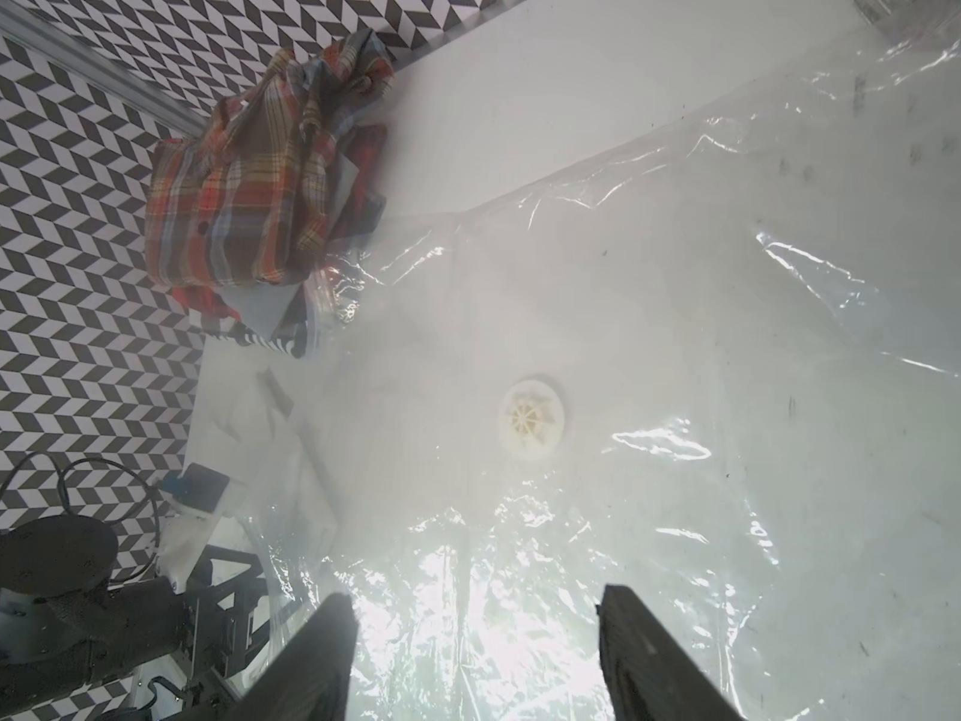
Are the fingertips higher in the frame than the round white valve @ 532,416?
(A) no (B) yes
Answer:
A
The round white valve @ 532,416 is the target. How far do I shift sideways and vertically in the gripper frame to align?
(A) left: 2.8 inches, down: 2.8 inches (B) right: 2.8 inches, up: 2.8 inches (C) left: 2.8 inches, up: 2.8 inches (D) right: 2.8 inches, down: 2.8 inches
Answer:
D
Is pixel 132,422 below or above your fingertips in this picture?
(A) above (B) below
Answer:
A
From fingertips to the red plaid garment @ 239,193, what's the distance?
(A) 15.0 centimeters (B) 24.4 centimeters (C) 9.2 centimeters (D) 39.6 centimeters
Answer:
D
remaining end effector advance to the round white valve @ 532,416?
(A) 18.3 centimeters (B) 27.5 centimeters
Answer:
A
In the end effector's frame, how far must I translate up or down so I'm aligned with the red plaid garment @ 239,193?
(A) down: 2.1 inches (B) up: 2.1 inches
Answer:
B
